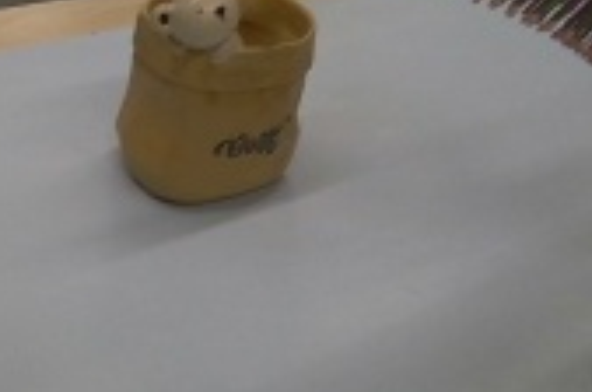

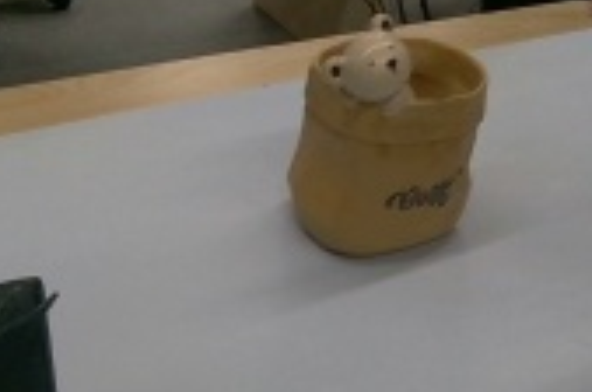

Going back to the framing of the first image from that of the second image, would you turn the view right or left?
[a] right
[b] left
[a] right
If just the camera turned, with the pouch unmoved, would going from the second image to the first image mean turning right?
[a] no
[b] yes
[b] yes
